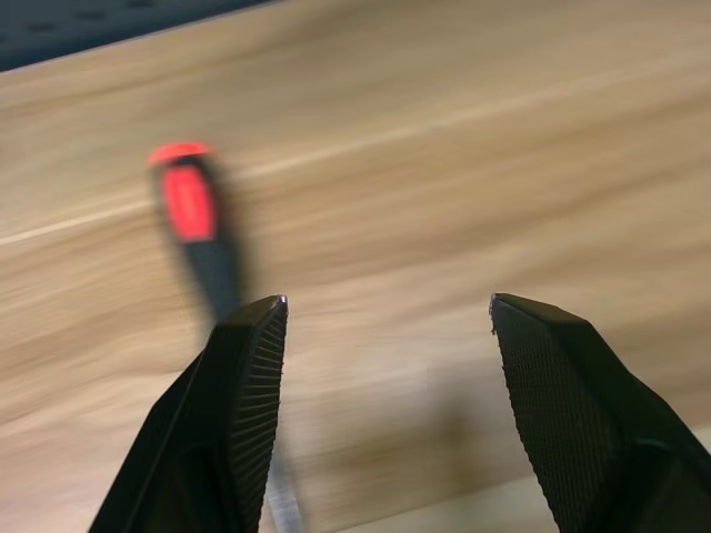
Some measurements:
Prompt: From the camera, how far is pixel (402, 309)? Measure in cm. Leave out the unit.
Response: 15.9

Prompt: Work out how far the screwdriver located at (198, 215) is from pixel (617, 149). Measure in cm. Leave out the unit.
Response: 16.7

Prompt: Relative to the camera, is the screwdriver located at (198, 215) farther off than pixel (331, 89)? (Y/N)
Response: N

Prompt: I'd like the distance from the camera to pixel (222, 399). Measure in cm. Leave out the unit.
Response: 6.6

